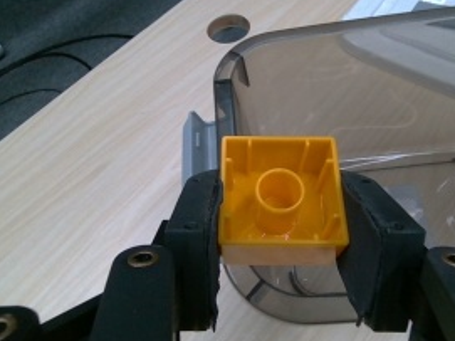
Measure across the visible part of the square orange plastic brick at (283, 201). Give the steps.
Actual span ≈ 3.7 cm
Edges: (283, 138), (283, 264)
Span in pixels = 264 − 138 = 126 px
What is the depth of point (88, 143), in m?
0.356
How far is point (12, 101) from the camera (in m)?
1.274
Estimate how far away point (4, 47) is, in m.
1.417
